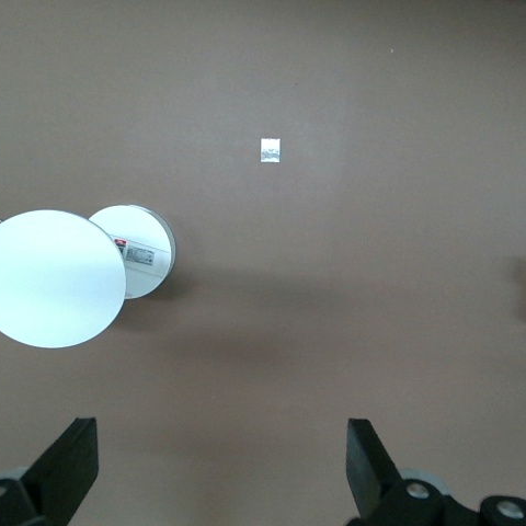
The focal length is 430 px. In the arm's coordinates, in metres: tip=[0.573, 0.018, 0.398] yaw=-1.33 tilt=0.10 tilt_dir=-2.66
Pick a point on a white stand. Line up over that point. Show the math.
White stand: pixel (143, 236)
Where the gripper would land: (235, 258)
Error right in the image ≈ -0.112 m
Error up in the image ≈ 0.035 m
Image right, in the arm's axes = (cos(yaw), sin(yaw)) = (cos(-1.33), sin(-1.33)) = (0.238, -0.971)
Image up, in the arm's axes = (-sin(yaw), cos(yaw)) = (0.971, 0.238)
Move = error right * image right + error up * image up = -0.112 * (0.238, -0.971) + 0.035 * (0.971, 0.238) = (0.007, 0.117) m
Target = tip + move = (0.573, 0.018) + (0.007, 0.117) = (0.580, 0.135) m
Distance to move = sqrt(0.007^2 + 0.117^2) = 0.117 m
Already lined up (within 0.02 m)? 0.117 >= 0.02, so no
